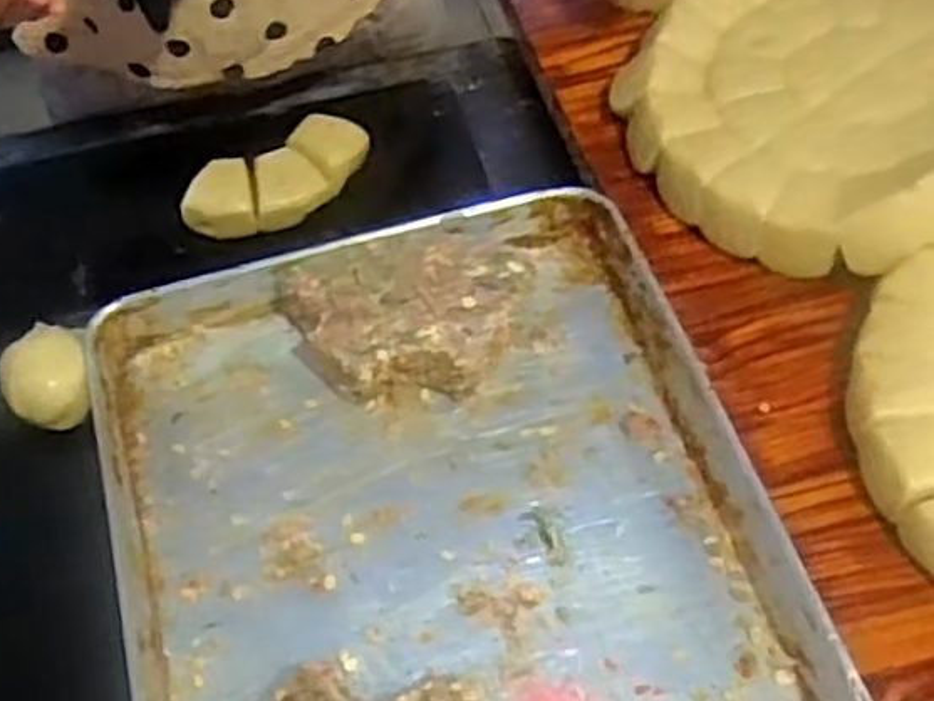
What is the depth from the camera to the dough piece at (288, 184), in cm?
86.2
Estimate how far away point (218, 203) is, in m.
0.853
